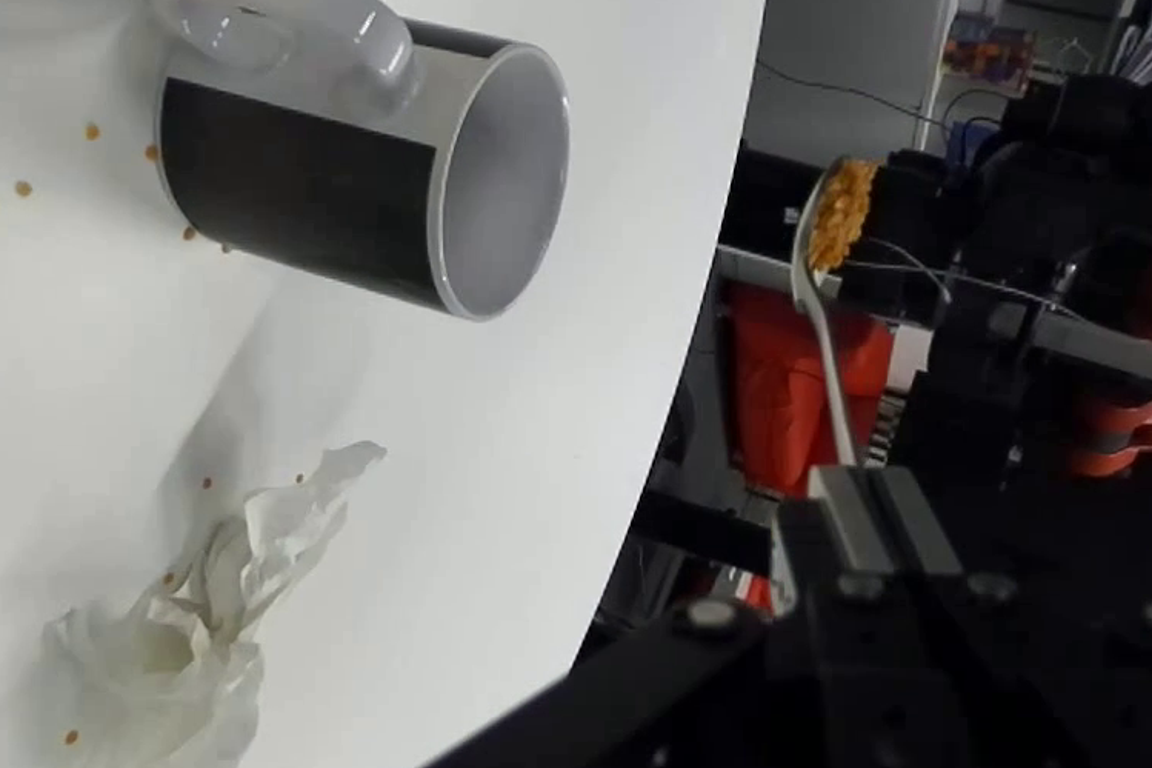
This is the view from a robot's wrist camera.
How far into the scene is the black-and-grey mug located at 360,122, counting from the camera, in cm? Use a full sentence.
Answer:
The black-and-grey mug located at 360,122 is at a depth of 29 cm.
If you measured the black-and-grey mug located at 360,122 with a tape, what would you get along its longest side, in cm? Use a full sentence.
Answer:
In the real world, the longest dimension of the black-and-grey mug located at 360,122 is about 13 cm.
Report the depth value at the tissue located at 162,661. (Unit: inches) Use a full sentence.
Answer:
The distance from the camera to the tissue located at 162,661 is 14 in.
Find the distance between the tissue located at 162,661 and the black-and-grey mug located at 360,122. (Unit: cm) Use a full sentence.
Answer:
The 3D distance between the tissue located at 162,661 and the black-and-grey mug located at 360,122 comes to 20 cm.
